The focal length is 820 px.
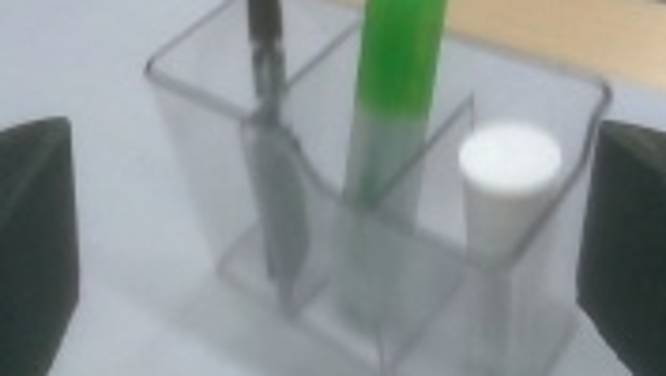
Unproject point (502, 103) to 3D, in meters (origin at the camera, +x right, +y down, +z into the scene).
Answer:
(0.050, -0.026, 0.249)

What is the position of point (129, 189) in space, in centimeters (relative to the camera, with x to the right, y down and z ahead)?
(-9.2, 0.1, 36.4)

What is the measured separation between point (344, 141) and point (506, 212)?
0.063m

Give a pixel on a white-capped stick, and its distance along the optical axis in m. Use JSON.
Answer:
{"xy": [502, 204], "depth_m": 0.220}

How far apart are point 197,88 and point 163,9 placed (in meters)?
0.240

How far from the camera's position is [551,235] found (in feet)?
0.731

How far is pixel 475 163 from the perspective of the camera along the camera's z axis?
8.88 inches

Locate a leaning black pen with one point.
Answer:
(269, 77)

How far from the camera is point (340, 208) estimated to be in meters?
0.231

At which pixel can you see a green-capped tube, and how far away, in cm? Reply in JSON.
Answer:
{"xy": [389, 107], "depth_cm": 25.2}

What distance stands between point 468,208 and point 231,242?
100mm

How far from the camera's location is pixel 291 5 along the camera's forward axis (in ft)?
0.924

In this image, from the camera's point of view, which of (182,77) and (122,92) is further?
(122,92)

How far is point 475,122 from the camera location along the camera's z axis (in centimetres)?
25.8

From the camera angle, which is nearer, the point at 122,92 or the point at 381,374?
the point at 381,374

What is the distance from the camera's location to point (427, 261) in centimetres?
22.2

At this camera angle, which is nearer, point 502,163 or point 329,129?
point 502,163

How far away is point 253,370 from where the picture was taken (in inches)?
11.58

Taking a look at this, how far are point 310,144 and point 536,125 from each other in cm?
7.0

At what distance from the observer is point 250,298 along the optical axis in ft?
1.037
